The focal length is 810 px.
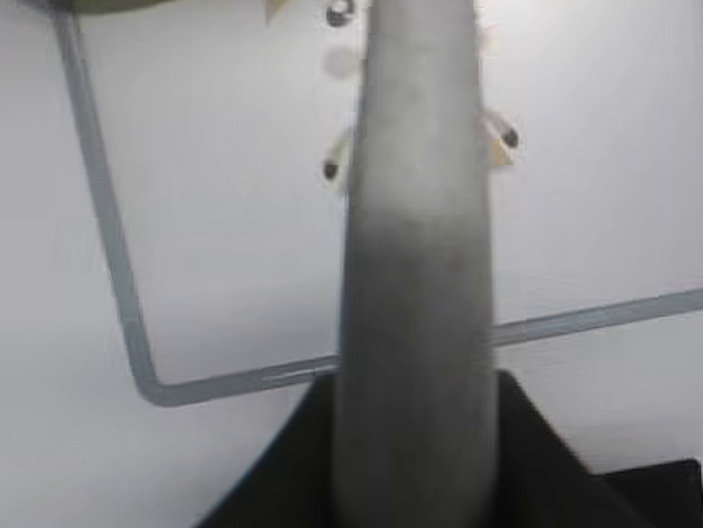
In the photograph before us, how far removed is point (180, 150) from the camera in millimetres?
289

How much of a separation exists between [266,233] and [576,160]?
11.2 centimetres

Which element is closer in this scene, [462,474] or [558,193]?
[462,474]

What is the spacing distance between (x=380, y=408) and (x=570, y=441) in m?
0.231

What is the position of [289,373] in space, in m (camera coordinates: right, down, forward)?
(-0.022, 0.040, 0.297)

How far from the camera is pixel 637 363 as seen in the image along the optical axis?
289 millimetres

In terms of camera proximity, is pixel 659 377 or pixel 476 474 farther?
pixel 659 377

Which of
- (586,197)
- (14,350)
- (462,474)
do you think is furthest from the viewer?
(14,350)

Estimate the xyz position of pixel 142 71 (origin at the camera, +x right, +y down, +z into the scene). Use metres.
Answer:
(-0.071, -0.066, 0.286)

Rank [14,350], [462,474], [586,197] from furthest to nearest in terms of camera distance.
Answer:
[14,350]
[586,197]
[462,474]

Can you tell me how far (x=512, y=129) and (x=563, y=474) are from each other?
20.5 centimetres

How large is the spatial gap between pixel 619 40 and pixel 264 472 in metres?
0.228

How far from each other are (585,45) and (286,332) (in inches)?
5.70

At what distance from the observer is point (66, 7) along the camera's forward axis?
28.6 centimetres

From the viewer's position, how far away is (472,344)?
8.7cm

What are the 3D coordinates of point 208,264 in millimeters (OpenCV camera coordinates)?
(-50, 0, 294)

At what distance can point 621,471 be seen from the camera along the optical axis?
296 mm

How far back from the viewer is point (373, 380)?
8.6 cm

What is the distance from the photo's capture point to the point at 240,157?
0.942ft

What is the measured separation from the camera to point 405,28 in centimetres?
9.1

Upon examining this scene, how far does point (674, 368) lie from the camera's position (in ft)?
0.944

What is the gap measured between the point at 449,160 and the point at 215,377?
0.743 ft

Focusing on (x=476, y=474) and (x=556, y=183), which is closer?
(x=476, y=474)
